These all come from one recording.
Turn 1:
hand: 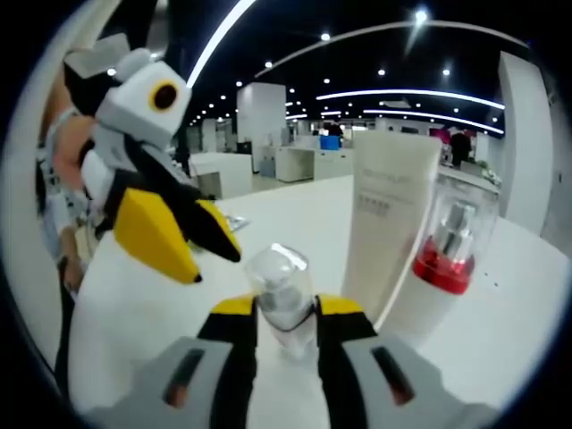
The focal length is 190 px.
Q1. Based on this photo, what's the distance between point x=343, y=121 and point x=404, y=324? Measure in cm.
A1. roughly 642.0 cm

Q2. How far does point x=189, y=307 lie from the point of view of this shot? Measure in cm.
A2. roughly 19.2 cm

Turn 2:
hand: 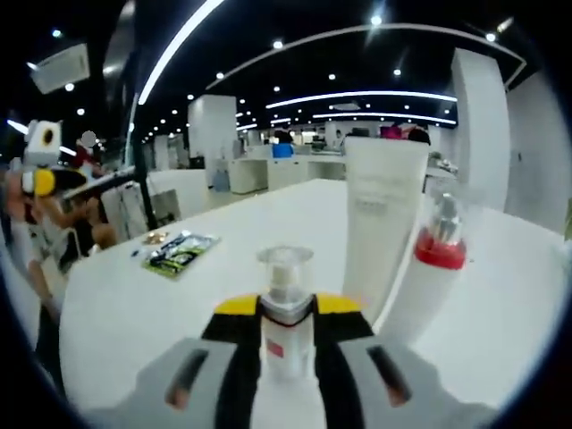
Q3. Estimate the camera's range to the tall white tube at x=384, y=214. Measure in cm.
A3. roughly 11.2 cm

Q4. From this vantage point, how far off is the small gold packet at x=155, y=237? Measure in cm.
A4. roughly 39.2 cm

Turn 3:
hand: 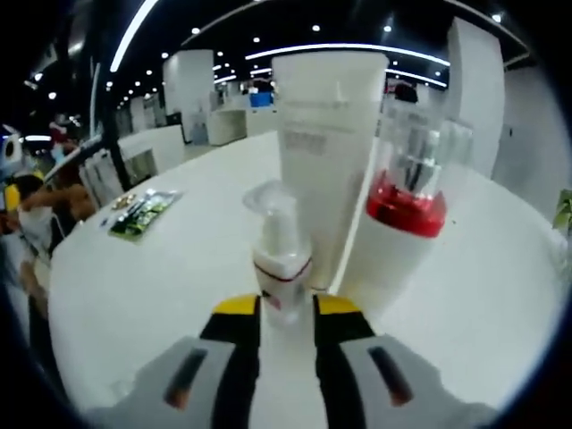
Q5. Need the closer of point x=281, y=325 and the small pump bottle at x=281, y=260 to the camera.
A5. the small pump bottle at x=281, y=260

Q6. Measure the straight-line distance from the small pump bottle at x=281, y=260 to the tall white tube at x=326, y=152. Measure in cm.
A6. roughly 5.6 cm

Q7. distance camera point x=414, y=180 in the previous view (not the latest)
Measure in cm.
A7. roughly 9.5 cm

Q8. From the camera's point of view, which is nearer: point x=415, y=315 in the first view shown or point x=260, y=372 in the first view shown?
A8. point x=415, y=315 in the first view shown

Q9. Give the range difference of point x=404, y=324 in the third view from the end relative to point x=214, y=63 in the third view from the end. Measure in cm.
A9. roughly -273.9 cm

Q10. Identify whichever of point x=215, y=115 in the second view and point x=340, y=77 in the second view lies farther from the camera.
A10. point x=215, y=115 in the second view

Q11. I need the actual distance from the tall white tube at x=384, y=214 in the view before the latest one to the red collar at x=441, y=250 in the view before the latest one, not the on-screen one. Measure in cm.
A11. roughly 4.6 cm

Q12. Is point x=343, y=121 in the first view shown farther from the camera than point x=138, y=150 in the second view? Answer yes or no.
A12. yes

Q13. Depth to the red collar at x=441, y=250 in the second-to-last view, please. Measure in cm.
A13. roughly 8.1 cm

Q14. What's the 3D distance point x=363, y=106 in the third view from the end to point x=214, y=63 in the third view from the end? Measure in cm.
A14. roughly 462.3 cm

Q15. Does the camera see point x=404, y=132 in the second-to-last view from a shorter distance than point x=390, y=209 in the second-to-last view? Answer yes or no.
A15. no

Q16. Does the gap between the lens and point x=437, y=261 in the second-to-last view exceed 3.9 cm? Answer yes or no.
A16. yes

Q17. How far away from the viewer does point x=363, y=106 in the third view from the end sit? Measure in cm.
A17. roughly 506.9 cm

